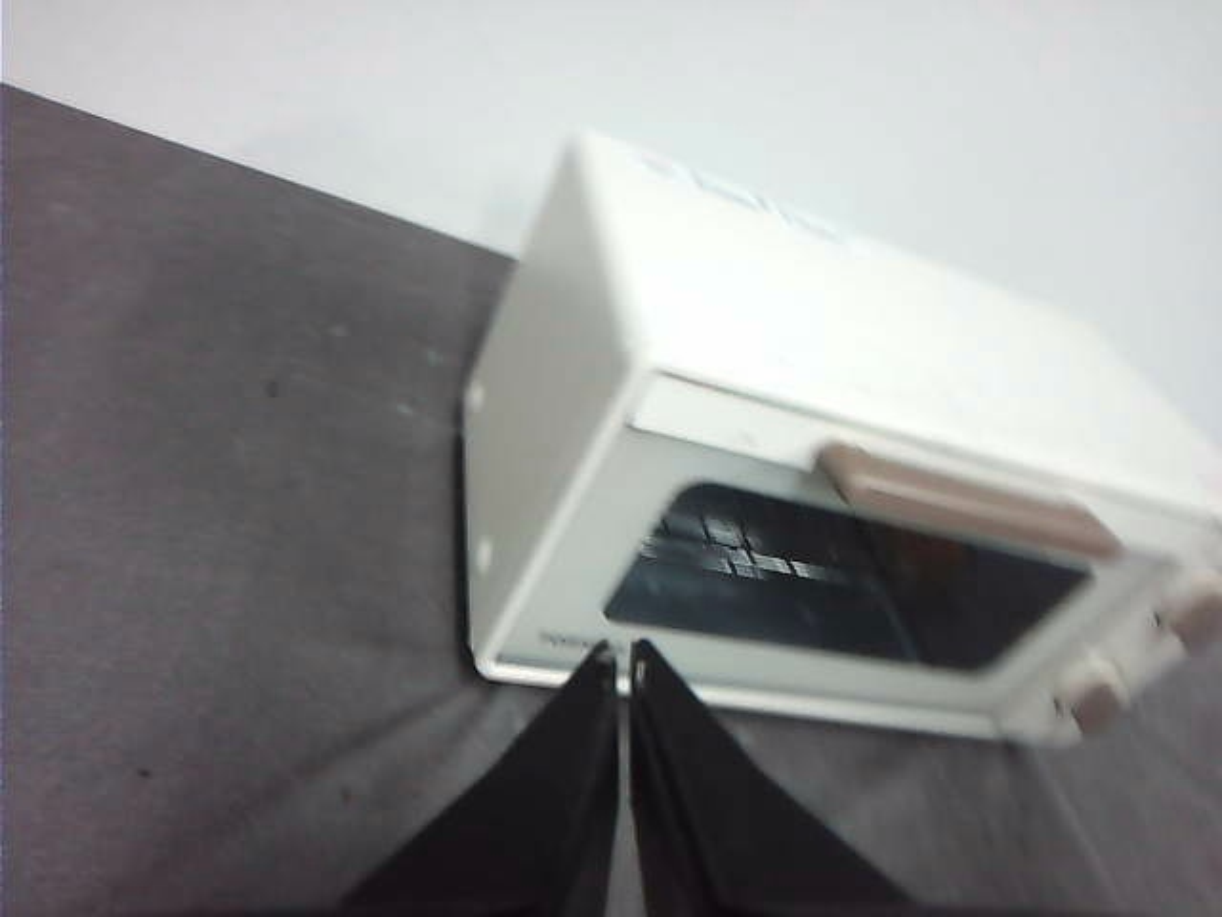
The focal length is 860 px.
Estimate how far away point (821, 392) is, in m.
0.306
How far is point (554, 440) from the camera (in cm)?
33.4
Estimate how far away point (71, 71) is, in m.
0.630
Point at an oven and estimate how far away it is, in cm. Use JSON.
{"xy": [821, 497], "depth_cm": 33.6}
